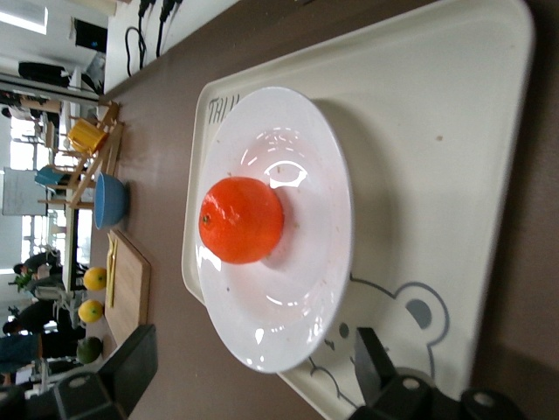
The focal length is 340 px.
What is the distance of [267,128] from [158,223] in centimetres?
37.7

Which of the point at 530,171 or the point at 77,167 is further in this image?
the point at 77,167

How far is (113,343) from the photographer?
856 mm

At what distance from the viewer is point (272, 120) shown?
10.85 inches

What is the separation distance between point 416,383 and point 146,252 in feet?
2.025

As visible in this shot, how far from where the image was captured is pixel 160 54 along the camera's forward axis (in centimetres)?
63.7

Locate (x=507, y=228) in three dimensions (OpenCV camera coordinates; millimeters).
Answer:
(107, 8, 159)

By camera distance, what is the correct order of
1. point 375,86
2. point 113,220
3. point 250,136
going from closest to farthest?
point 375,86 → point 250,136 → point 113,220

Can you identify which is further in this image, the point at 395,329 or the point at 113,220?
the point at 113,220

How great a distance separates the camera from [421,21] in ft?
0.633

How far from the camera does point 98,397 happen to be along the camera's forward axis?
99 mm

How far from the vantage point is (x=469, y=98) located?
17.3 centimetres

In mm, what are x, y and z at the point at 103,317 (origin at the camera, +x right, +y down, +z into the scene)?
(-522, 309, 981)

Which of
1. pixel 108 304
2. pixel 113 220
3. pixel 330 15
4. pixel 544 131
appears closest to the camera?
pixel 544 131

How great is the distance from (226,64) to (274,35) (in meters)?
0.100

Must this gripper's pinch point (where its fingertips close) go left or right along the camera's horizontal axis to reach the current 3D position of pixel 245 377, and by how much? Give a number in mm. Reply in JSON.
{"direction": "left", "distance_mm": 26}

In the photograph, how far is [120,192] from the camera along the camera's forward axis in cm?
76.4

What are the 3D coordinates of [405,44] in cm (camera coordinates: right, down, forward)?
(7.5, -10.2, 20.4)

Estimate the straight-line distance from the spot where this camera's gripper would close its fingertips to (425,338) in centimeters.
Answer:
9.5

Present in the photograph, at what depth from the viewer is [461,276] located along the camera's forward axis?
0.569 feet

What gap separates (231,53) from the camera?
0.397 m

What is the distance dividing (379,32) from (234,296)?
25.9cm

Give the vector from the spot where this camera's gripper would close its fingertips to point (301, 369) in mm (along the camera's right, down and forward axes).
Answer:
(27, 68, 108)

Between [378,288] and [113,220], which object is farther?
[113,220]

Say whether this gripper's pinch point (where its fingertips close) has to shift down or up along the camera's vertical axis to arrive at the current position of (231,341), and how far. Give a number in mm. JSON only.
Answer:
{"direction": "down", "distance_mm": 60}

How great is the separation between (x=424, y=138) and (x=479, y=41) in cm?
5.3

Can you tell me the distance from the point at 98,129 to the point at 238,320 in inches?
29.11
